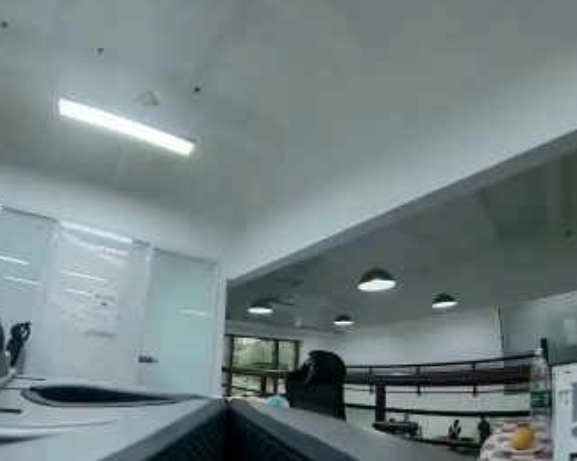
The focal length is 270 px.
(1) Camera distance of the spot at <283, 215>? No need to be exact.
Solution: 3.2 m.
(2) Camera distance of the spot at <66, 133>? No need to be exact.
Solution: 2.5 m.
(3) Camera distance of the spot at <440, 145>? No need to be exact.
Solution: 1.9 m.
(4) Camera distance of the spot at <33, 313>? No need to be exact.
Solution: 1.8 m.
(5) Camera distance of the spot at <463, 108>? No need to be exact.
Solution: 1.9 m.
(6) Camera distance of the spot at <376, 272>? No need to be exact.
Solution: 3.8 m.
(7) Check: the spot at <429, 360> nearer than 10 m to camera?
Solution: Yes.
